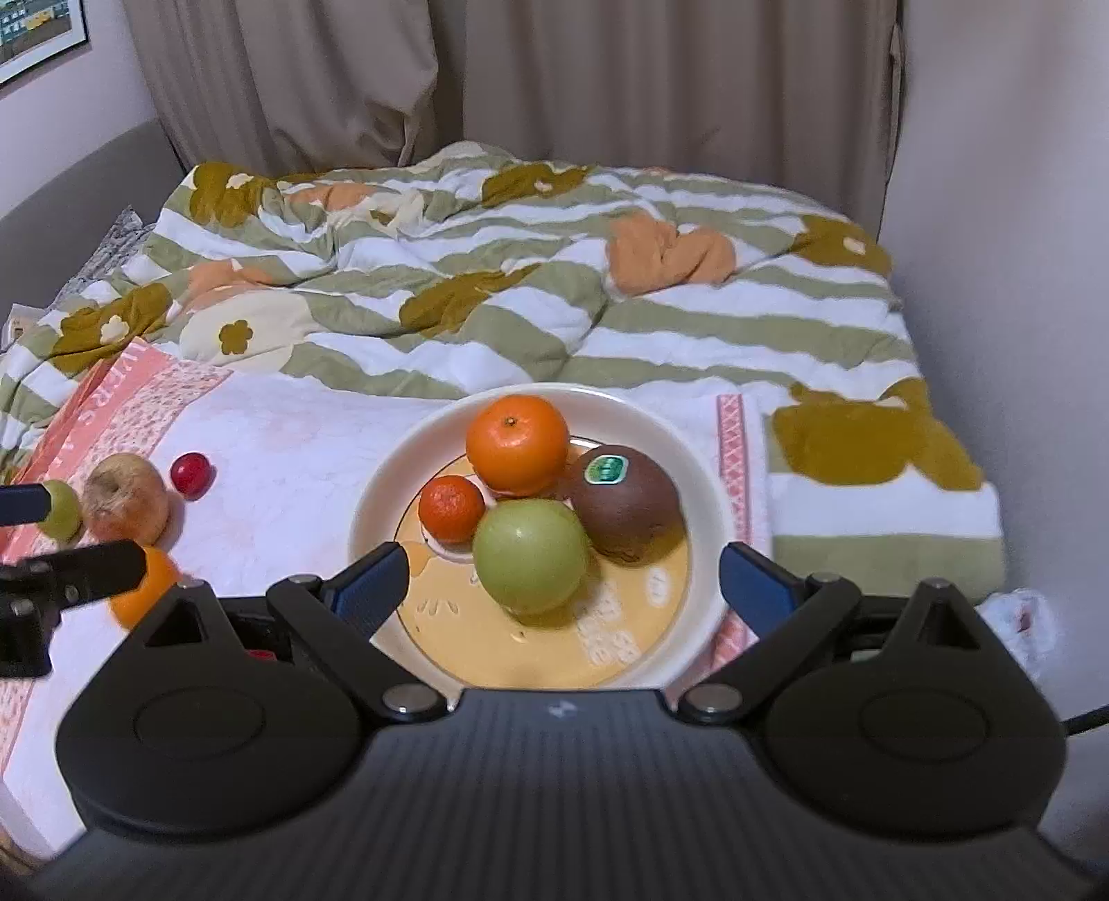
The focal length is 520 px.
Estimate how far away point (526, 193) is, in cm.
103.3
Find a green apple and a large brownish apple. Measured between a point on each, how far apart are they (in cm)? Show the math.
Green apple: at (529, 545), depth ≈ 22.4 cm
Large brownish apple: at (125, 502), depth ≈ 25.1 cm
Offset in the image plane ≈ 27.6 cm
Depth offset = 25.1 - 22.4 = 2.7 cm
Distance = √(offset in the image plane² + depth offset²) = √(27.6² + 2.7²) = 27.7 cm
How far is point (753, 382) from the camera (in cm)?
55.1
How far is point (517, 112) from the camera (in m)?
1.168
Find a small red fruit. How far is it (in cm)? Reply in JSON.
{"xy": [190, 473], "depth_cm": 30.8}
